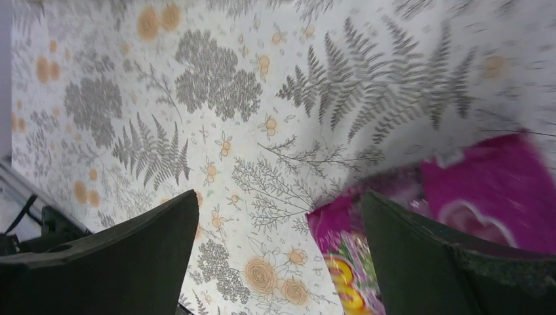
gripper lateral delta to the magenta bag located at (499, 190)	right: 0.11 m
